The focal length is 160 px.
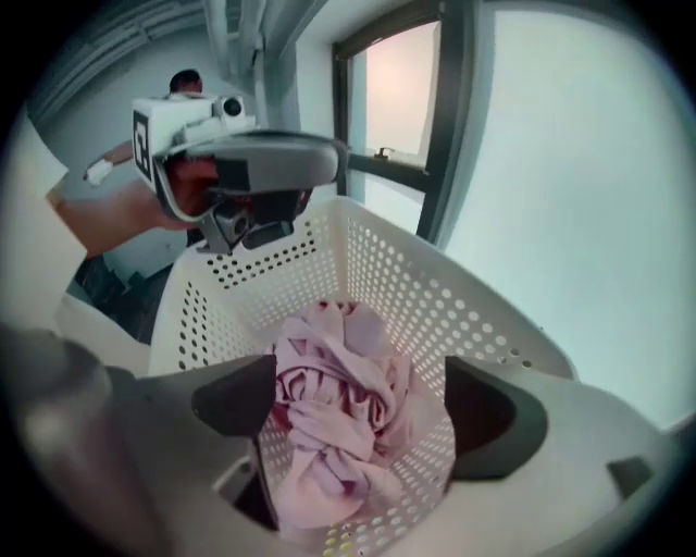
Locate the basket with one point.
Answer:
[435,305]

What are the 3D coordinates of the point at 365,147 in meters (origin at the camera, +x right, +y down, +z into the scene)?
(0.099, -0.851, 0.912)

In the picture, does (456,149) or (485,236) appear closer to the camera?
(456,149)

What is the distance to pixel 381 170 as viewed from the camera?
840mm

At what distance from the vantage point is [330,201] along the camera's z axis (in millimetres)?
248

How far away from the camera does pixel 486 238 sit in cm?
55.9

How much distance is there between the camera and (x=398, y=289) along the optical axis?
0.749ft

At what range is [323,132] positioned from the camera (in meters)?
0.944

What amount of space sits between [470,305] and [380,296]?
14.9cm

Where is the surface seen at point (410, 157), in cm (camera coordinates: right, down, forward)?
(29.5, -59.4, 68.1)

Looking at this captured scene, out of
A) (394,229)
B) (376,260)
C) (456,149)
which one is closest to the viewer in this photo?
(394,229)

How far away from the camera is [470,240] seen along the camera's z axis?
63.0cm

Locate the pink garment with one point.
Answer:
[337,419]

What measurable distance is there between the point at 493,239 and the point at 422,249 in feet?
2.064

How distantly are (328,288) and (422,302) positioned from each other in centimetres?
20.7

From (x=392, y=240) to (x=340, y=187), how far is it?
1.312m

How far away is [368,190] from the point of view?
43.77 inches

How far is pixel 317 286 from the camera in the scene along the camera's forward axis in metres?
0.332

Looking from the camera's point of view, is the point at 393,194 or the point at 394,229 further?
the point at 393,194
